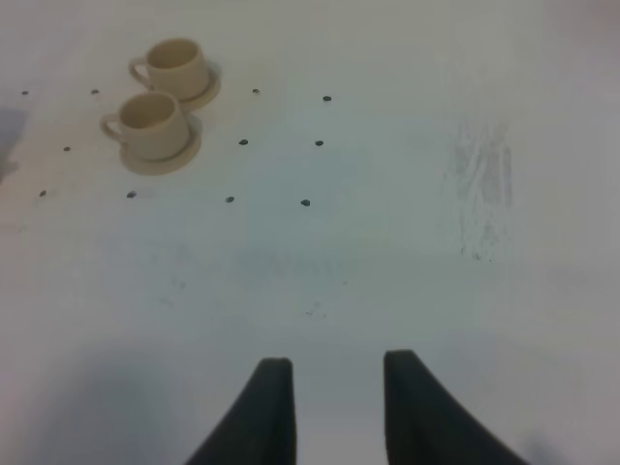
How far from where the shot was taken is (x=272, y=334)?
0.405 meters

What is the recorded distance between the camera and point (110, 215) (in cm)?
49.6

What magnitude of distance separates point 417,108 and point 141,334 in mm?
318

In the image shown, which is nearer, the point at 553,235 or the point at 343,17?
the point at 553,235

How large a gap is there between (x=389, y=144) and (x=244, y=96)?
16.2 centimetres

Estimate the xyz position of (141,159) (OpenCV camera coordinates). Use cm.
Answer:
(-15.0, -7.0, 52.9)

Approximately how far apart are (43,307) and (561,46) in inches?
20.87

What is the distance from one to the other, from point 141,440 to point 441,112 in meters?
0.372

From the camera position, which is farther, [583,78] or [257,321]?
[583,78]

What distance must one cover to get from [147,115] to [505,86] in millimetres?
333

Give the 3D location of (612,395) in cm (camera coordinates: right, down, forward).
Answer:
(4.8, 2.5, 9.3)

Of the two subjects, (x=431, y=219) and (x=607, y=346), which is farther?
(x=431, y=219)

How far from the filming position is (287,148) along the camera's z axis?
20.81 inches

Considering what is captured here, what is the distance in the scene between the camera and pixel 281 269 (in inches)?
17.37

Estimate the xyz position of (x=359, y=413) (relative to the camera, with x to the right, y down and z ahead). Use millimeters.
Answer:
(32, 109, 362)

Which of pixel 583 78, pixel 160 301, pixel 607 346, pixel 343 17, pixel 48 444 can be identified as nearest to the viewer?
pixel 48 444

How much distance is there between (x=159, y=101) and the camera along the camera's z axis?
529 mm

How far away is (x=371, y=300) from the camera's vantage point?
0.415 m

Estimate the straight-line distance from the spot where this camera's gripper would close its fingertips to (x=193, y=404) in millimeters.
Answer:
281

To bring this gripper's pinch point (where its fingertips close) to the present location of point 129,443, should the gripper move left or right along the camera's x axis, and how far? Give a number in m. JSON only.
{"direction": "left", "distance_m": 0.040}

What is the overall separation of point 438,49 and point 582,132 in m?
0.174

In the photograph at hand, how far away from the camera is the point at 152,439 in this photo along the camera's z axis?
365 millimetres

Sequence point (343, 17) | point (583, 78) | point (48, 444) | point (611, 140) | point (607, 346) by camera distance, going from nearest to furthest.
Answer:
1. point (48, 444)
2. point (607, 346)
3. point (611, 140)
4. point (583, 78)
5. point (343, 17)

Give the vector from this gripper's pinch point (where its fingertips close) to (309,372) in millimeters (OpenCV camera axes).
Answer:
(-4, 59, 264)

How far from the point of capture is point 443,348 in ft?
1.262

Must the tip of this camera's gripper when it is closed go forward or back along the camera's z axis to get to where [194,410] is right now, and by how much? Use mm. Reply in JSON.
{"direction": "forward", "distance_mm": 255}

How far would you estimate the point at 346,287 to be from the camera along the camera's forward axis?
0.424 meters
